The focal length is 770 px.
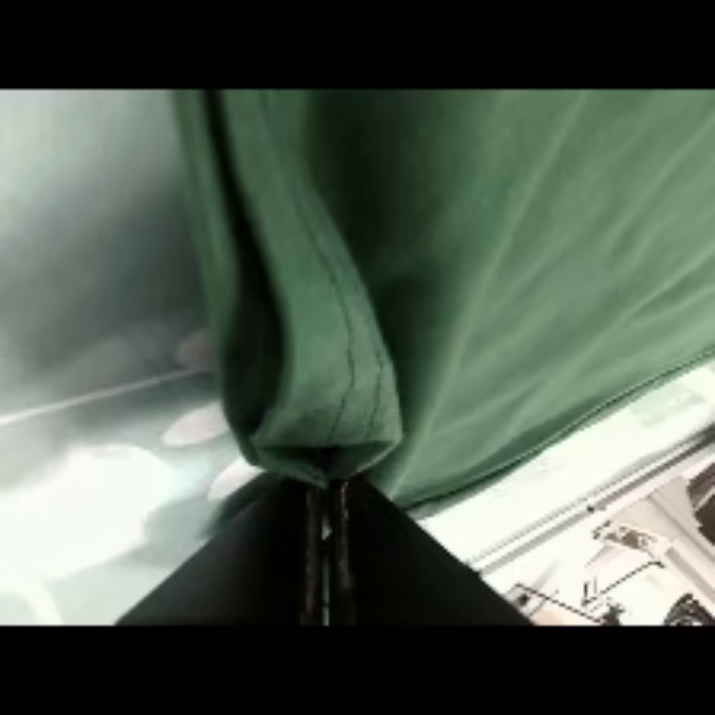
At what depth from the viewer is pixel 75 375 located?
0.358 ft

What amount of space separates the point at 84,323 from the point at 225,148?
3.1 centimetres

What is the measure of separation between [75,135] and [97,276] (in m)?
0.021

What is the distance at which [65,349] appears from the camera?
0.105 metres

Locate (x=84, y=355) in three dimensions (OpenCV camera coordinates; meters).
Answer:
(-0.035, -0.002, 0.108)

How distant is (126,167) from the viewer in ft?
0.291

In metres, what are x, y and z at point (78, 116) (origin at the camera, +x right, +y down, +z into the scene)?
(-0.027, -0.027, 0.081)

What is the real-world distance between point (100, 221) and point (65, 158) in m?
0.010

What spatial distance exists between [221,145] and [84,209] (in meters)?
0.018

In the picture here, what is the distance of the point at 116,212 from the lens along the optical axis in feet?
0.304

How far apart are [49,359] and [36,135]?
0.112ft

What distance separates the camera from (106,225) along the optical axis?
9.3 centimetres

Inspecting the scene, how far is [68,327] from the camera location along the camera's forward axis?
10.2 centimetres

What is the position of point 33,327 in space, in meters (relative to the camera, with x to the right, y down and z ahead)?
(-0.039, -0.006, 0.099)

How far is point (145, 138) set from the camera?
0.087m

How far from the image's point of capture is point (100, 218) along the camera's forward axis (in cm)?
9.2

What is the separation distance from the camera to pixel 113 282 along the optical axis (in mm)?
100
